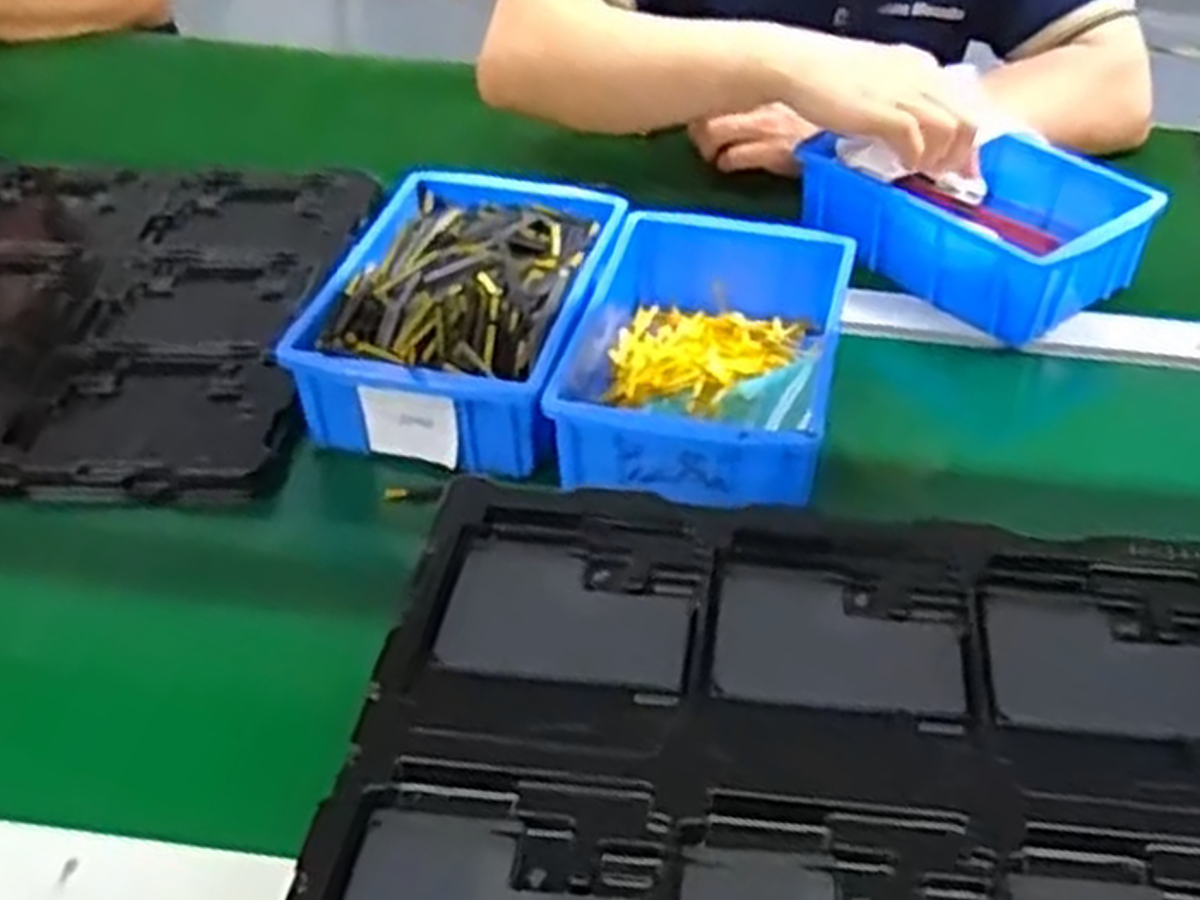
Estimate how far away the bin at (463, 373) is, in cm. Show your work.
Endpoints: (495, 175), (402, 463)
Actual size ≈ 17.0 cm
Apparent size = √((495 - 402)² + (463 - 175)²) = 303 px
Focal length ≈ 1260 px
Depth = focal length · actual size / apparent size = 1260 · 17.0 / 303 = 70.7 cm
